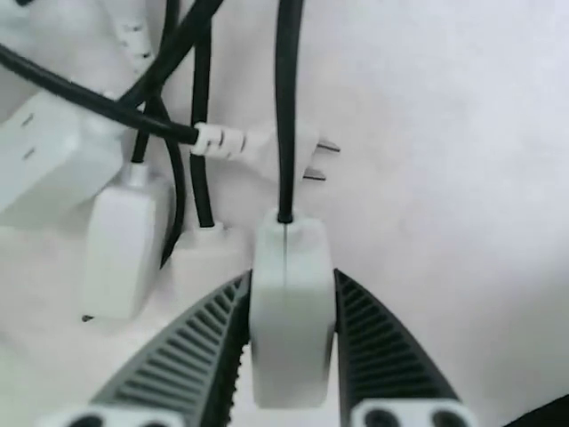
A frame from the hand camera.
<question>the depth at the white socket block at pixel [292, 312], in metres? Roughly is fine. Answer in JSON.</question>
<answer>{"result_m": 0.11}</answer>
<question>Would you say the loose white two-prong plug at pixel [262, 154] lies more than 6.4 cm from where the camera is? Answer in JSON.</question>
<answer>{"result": true}</answer>
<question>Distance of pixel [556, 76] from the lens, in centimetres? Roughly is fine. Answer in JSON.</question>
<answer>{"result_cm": 14}</answer>
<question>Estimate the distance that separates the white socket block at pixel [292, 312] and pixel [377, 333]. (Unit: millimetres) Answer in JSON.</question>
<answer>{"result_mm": 23}</answer>
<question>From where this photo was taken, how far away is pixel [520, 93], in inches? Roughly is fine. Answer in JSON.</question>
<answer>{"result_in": 6}</answer>
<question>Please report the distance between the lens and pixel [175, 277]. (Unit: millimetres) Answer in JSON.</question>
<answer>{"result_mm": 152}</answer>
